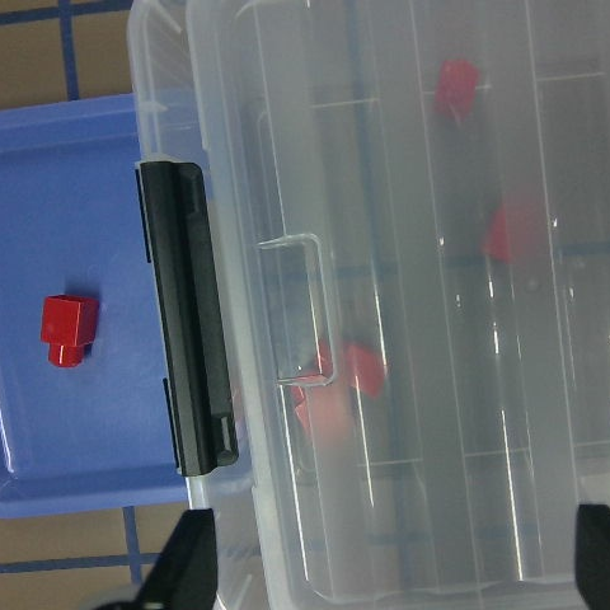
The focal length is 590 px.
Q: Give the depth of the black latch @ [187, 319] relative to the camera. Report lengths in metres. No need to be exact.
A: 0.33
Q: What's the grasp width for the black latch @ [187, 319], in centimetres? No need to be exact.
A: 3
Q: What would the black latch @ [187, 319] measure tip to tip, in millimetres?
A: 173
